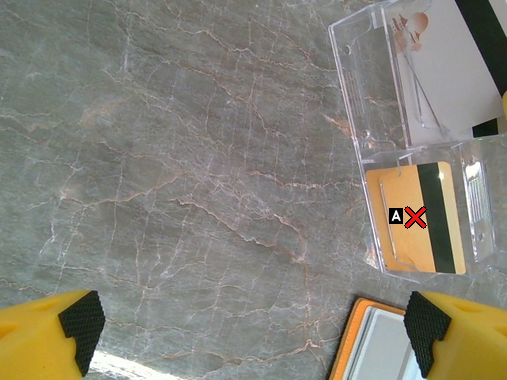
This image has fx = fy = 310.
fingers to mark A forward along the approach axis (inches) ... 5.0
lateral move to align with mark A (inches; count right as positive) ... 4.6
